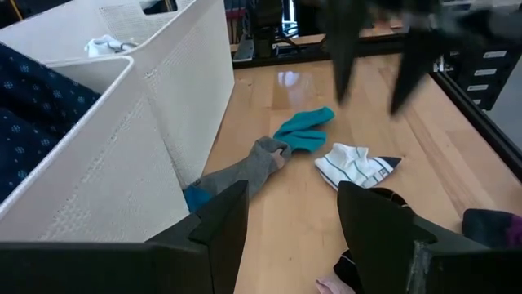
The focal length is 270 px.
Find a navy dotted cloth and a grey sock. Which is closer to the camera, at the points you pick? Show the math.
Navy dotted cloth: pixel (46, 101), depth ≈ 25.8 cm
Grey sock: pixel (269, 155), depth ≈ 40.8 cm
Compare the depths: 25.8 < 40.8
Closer to the camera: navy dotted cloth
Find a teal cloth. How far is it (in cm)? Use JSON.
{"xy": [303, 138], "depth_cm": 45.8}
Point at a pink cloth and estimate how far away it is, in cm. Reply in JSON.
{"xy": [332, 282], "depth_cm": 27.7}
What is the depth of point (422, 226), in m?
0.066
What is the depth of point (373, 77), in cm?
64.6
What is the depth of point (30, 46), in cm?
39.9
